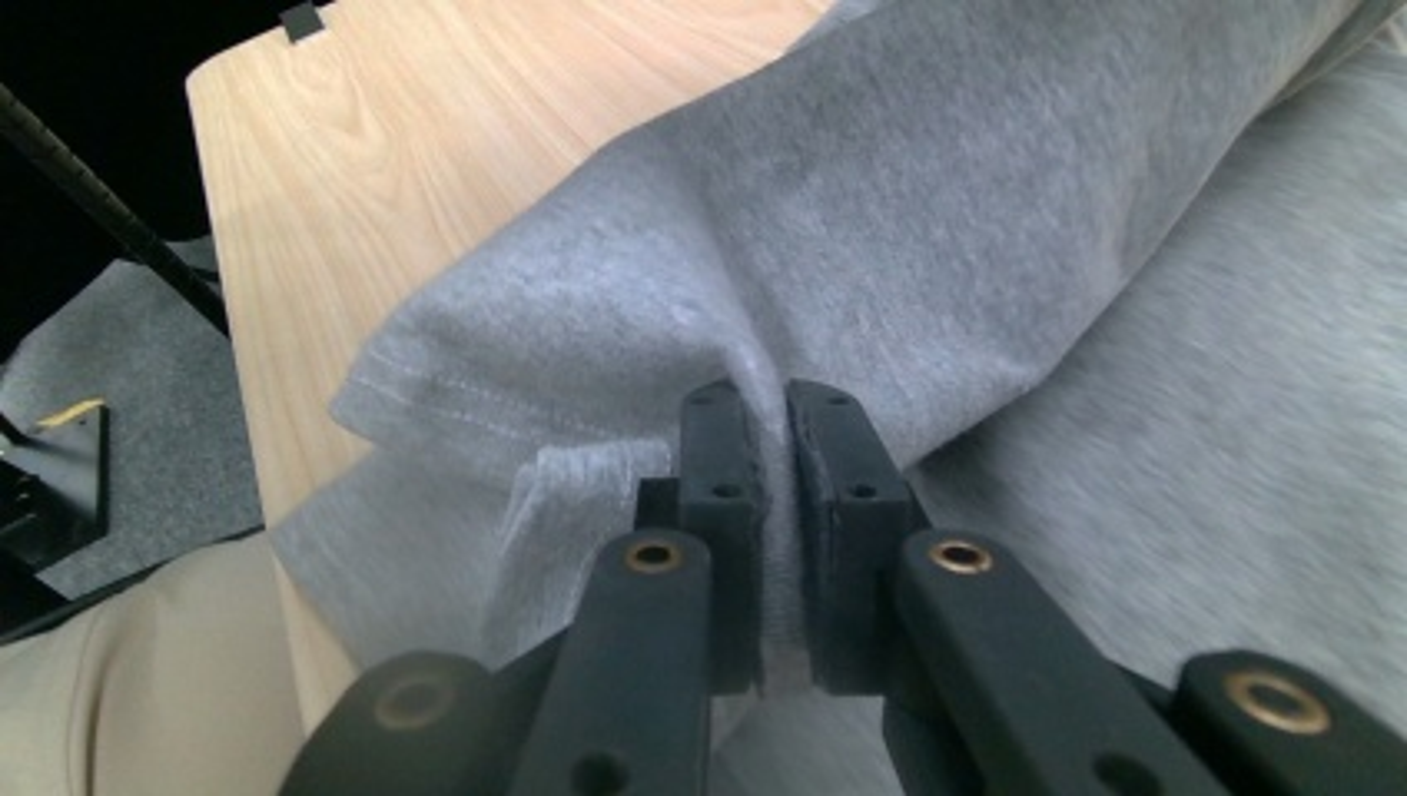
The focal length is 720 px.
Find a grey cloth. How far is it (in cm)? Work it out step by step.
Pixel: (871, 227)
Edge pixels: (643, 128), (976, 422)
Span in pixels = sqrt((976 - 643)^2 + (422 - 128)^2) = 444 px
Real span ≈ 9.4 cm
Distance from the camera = focal length * real span / span in pixels = 720 * 9.4 / 444 = 15.2 cm
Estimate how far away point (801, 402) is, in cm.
10.2
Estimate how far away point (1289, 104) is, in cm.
21.2
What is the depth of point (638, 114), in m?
0.28
